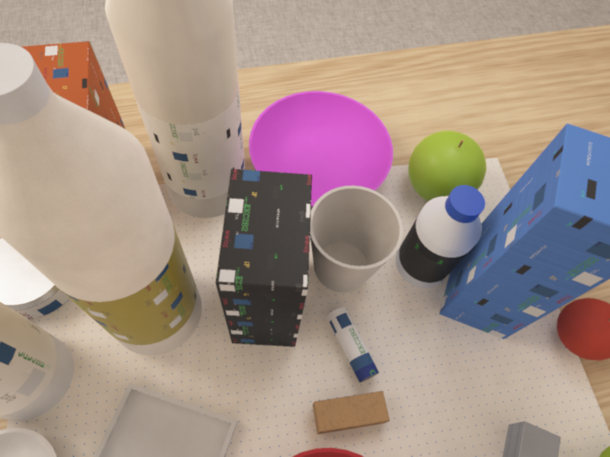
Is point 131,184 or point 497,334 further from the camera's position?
point 497,334

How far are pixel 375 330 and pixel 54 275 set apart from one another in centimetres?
30.3

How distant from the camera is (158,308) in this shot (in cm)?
35.0

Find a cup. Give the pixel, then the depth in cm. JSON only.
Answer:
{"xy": [352, 236], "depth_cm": 49.3}

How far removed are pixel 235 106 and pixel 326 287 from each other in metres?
0.205

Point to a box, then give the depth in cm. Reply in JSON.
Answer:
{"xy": [350, 412], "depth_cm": 40.7}

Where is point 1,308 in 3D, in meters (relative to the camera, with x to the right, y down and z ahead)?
(-0.212, 0.056, 0.324)

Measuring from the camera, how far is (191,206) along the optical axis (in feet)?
1.611

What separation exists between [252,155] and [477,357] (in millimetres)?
315

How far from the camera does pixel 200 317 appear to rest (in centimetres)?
45.8

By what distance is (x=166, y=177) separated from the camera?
0.465 m

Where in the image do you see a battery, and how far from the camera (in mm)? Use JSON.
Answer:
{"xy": [352, 344], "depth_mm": 437}

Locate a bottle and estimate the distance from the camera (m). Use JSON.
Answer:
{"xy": [441, 237], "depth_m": 0.408}

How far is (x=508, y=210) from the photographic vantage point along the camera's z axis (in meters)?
0.377

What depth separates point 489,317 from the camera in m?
0.442

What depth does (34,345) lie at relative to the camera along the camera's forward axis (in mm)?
356

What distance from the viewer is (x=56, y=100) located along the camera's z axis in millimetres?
209

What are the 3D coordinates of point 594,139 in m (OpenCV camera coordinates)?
(0.196, -0.061, 0.314)

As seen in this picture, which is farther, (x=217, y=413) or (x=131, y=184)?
(x=217, y=413)

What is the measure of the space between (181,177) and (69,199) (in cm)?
22.5

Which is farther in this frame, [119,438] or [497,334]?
[497,334]
